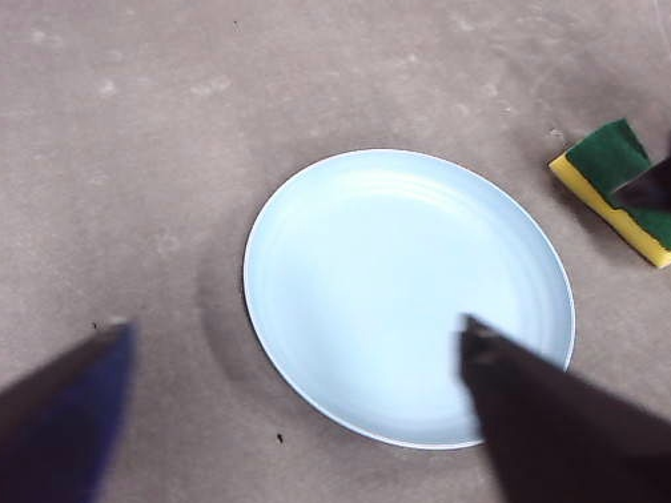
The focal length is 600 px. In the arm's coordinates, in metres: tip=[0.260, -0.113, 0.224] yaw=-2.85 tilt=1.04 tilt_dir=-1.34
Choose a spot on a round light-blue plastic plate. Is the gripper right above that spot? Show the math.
Round light-blue plastic plate: at (380, 245)
Going straight down, the gripper lands: below the picture
Error right in the picture ≈ 0.075 m
Error up in the picture ≈ 0.172 m
Picture right, in the arm's axes = (cos(yaw), sin(yaw)) = (cos(-2.85), sin(-2.85)) = (-0.958, -0.287)
Picture up, in the arm's axes = (-sin(yaw), cos(yaw)) = (0.287, -0.958)
Move = error right * picture right + error up * picture up = 0.075 * (-0.958, -0.287) + 0.172 * (0.287, -0.958) = (-0.022, -0.186) m
Target = tip + move = (0.260, -0.113) + (-0.022, -0.186) = (0.238, -0.299) m
Length of the move = sqrt((-0.022)^2 + (-0.186)^2) = 0.187 m
Lined up (within 0.02 m)? 0.187 >= 0.02, so no
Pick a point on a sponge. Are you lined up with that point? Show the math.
Sponge: at (610, 156)
Going straight down, the gripper lands: below the picture
Error right in the picture ≈ 0.235 m
Error up in the picture ≈ 0.234 m
Picture right, in the arm's axes = (cos(yaw), sin(yaw)) = (cos(-2.85), sin(-2.85)) = (-0.958, -0.287)
Picture up, in the arm's axes = (-sin(yaw), cos(yaw)) = (0.287, -0.958)
Move = error right * picture right + error up * picture up = 0.235 * (-0.958, -0.287) + 0.234 * (0.287, -0.958) = (-0.158, -0.292) m
Target = tip + move = (0.260, -0.113) + (-0.158, -0.292) = (0.102, -0.405) m
Length of the move = sqrt((-0.158)^2 + (-0.292)^2) = 0.332 m
Lined up (within 0.02 m)? 0.332 >= 0.02, so no
